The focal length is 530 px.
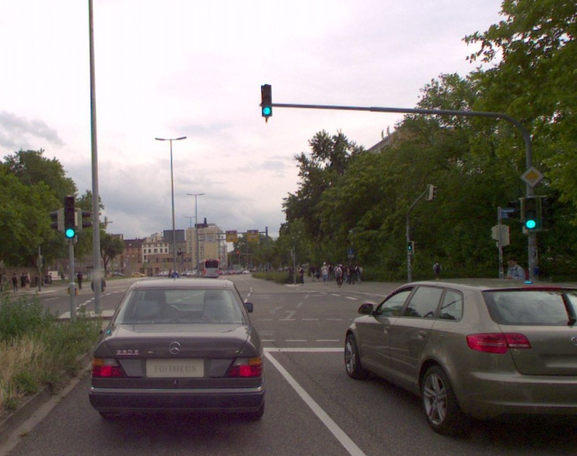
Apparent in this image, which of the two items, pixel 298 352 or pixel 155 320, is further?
pixel 298 352

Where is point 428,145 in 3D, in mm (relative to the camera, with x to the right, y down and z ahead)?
(10355, -6168, 45052)

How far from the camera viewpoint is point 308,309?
1946 cm

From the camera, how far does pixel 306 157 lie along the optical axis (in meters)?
72.7

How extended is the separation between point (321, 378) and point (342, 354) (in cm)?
222

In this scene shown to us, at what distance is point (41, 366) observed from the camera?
624 cm

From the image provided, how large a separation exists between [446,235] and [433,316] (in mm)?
43337

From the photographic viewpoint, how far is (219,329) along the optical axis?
4.59 metres

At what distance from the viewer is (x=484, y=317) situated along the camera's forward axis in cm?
495

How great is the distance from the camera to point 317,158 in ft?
228

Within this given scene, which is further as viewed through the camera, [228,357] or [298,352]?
[298,352]

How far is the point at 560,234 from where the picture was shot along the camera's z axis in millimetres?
40743

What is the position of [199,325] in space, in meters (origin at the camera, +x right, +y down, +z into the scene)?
(-0.79, 0.84, 4.53)

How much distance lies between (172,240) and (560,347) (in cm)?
4025

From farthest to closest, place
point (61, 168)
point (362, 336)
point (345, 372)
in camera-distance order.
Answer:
point (61, 168), point (345, 372), point (362, 336)

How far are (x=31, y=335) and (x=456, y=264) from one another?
3982 centimetres

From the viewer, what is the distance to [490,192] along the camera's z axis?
38.7m

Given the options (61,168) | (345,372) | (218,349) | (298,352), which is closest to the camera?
(218,349)

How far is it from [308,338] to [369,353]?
5063mm

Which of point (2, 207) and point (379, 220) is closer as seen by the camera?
point (2, 207)

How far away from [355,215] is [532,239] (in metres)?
21.1

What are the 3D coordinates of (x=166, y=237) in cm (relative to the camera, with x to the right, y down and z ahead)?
(-1031, 80, 4322)

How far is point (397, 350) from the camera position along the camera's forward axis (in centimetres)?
611
